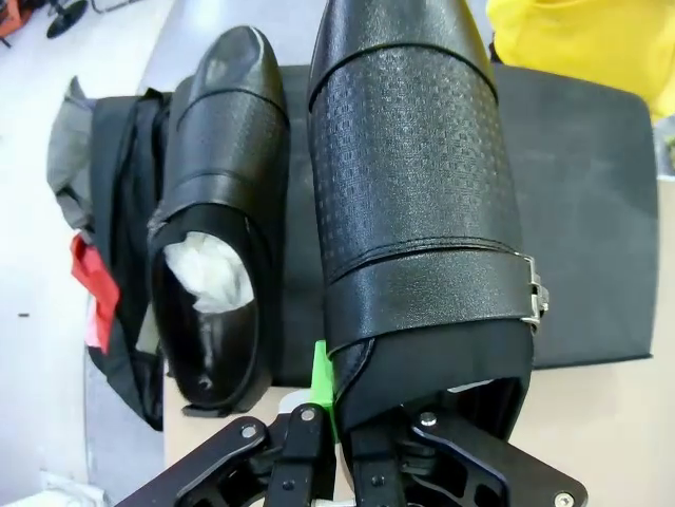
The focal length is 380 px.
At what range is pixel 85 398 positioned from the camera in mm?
1201

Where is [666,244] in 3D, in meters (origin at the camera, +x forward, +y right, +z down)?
(0.348, 0.403, -0.018)

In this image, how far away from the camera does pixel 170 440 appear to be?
33.2cm

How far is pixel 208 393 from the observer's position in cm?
19.9

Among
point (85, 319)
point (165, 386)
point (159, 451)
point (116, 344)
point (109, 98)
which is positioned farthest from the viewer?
point (85, 319)

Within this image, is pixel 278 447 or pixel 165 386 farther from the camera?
pixel 165 386

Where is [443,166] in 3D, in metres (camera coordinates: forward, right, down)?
(0.103, 0.029, -0.026)

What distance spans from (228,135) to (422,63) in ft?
0.479

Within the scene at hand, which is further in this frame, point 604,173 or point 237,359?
point 604,173

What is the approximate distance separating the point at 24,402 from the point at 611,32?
216.4 centimetres

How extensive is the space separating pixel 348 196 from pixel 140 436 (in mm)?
1435

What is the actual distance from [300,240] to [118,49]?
2.096 meters

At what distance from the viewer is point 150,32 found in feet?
5.306

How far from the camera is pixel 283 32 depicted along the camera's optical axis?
1.536 meters

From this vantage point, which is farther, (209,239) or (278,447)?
(209,239)

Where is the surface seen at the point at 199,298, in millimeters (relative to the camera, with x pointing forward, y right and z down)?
(216, -82, 23)

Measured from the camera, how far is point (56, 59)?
1.658 meters

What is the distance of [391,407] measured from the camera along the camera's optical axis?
0.095 meters

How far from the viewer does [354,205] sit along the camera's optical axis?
109 mm

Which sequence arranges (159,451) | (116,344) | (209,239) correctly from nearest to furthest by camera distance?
(209,239)
(116,344)
(159,451)

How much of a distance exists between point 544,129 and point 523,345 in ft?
0.800

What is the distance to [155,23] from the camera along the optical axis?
163.1cm

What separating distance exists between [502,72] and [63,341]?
1678mm
